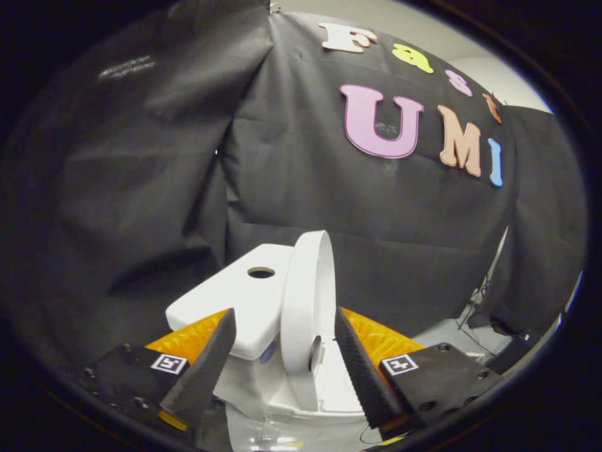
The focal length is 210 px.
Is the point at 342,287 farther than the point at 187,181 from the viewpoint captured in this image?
Yes

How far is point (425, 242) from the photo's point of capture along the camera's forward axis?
2.358ft

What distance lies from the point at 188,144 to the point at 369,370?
492mm

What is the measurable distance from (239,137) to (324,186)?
32.5 centimetres

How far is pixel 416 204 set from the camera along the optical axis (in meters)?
0.678

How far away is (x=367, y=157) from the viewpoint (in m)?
0.629

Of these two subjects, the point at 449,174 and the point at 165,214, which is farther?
the point at 449,174

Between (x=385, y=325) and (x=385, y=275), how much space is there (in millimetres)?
339

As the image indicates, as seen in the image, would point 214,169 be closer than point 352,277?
Yes

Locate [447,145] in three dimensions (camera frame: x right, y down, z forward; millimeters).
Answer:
(579, -370, 596)

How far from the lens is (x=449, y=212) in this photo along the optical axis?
702 mm

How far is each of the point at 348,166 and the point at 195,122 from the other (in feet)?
1.560

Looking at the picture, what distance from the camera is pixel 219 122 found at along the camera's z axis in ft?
1.519

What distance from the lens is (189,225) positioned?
15.23 inches

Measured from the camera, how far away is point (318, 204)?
65.6 cm

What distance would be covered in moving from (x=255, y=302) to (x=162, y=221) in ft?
0.787

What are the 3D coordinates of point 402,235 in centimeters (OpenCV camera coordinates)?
(38.1, 3.8, 70.2)

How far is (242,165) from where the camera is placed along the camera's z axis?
23.25 inches

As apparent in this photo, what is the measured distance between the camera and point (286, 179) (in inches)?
24.69

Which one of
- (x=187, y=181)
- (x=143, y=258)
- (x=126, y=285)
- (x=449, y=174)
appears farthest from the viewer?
(x=449, y=174)

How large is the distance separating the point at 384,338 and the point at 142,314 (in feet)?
1.168

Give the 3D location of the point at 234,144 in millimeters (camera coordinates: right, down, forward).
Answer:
(-203, -296, 572)

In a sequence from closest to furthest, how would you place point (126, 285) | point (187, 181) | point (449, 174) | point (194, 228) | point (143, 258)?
point (126, 285)
point (143, 258)
point (187, 181)
point (194, 228)
point (449, 174)
